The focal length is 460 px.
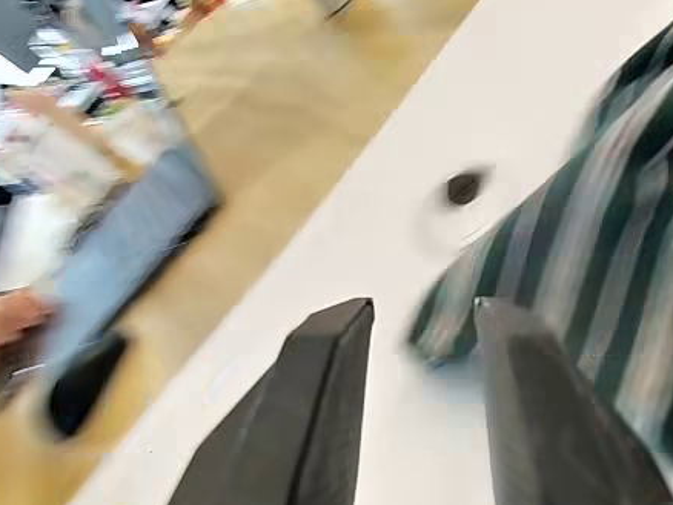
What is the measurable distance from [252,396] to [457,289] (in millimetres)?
141

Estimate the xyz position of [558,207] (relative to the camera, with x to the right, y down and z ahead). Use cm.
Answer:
(8.8, -1.8, 17.4)

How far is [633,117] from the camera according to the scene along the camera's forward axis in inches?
6.71

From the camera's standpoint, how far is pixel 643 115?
0.168 metres

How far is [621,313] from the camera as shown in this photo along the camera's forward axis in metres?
0.148

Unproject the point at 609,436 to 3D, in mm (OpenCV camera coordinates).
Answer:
(35, 24, 55)

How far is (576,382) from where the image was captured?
2.45 inches

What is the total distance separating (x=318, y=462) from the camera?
0.203 feet

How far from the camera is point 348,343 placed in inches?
3.09

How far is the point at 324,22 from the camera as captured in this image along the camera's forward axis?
0.592 meters

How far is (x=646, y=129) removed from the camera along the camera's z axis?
6.53 inches

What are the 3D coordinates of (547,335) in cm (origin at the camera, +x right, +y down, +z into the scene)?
(3.4, 1.4, 7.1)

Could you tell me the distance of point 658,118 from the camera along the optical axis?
165 mm
